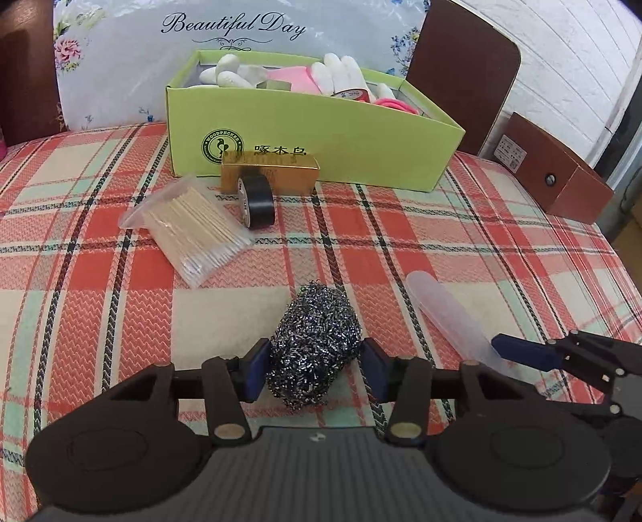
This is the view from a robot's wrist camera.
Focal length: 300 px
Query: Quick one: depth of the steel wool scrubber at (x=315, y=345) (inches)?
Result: Measured from the camera, the steel wool scrubber at (x=315, y=345) is 5.3 inches away.
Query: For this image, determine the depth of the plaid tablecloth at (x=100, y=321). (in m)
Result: The estimated depth of the plaid tablecloth at (x=100, y=321) from the camera is 0.148 meters.
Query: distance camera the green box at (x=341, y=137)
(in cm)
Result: The distance between the lens and the green box at (x=341, y=137) is 24.0 centimeters.
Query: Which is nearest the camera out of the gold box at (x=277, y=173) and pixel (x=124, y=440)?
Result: Measured from the camera, the closer of the gold box at (x=277, y=173) and pixel (x=124, y=440) is pixel (x=124, y=440).
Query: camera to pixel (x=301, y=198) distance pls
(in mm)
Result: From the viewpoint of this photo, pixel (x=301, y=198) is 258 millimeters away.
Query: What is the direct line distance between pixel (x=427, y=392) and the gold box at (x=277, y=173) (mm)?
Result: Going straight from pixel (x=427, y=392) to the gold box at (x=277, y=173) covers 206 millimeters.
